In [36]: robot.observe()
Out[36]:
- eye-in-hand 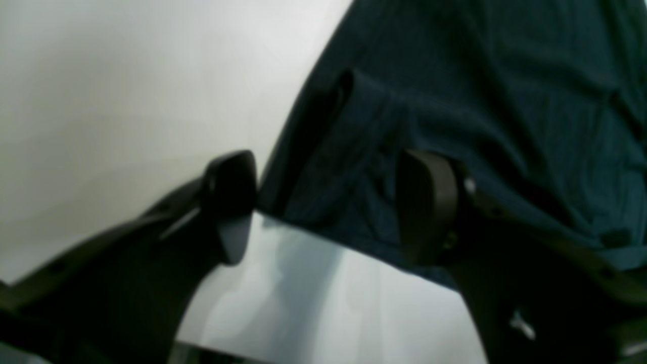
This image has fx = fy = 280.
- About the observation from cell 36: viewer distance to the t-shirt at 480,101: 17.2 cm
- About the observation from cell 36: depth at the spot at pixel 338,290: 13.9 cm
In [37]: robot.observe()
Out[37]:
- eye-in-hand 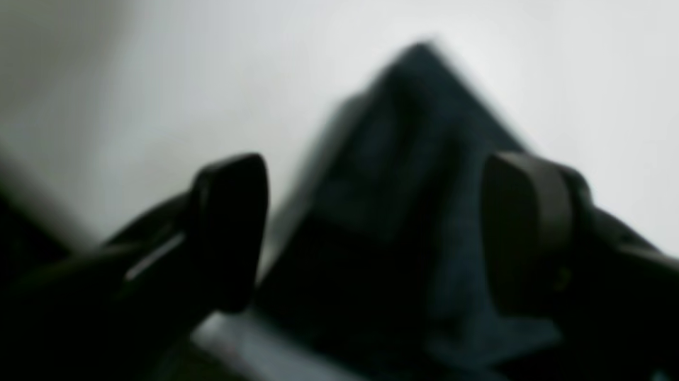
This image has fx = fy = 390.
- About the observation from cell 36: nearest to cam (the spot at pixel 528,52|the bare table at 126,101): The bare table at 126,101
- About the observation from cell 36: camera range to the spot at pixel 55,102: 8.9 cm
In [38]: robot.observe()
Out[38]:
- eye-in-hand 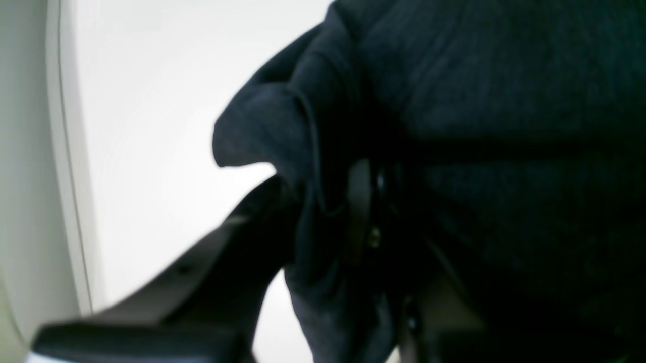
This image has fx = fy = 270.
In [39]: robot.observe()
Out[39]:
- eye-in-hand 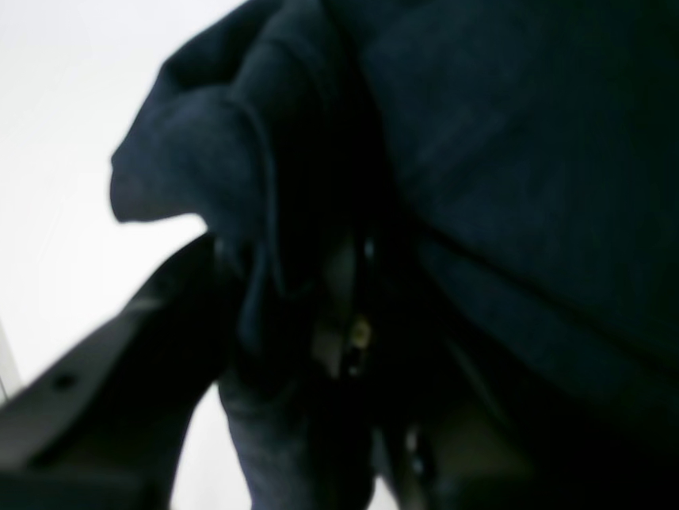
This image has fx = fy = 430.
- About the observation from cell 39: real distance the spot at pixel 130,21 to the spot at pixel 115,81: 2.4 cm
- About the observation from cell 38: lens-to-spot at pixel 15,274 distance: 39.0 cm
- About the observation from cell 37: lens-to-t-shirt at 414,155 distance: 18.9 cm
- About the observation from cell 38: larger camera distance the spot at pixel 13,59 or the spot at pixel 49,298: The spot at pixel 49,298
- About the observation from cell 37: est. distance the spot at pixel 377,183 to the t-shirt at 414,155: 2.4 cm
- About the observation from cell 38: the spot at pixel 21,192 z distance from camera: 37.2 cm
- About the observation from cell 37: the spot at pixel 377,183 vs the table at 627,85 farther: The table at 627,85
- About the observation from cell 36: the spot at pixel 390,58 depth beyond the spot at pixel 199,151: 3.6 cm
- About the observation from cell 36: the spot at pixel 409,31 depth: 14.7 cm
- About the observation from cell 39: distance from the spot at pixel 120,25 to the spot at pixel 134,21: 0.8 cm
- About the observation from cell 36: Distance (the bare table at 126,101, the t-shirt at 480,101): 18.5 cm
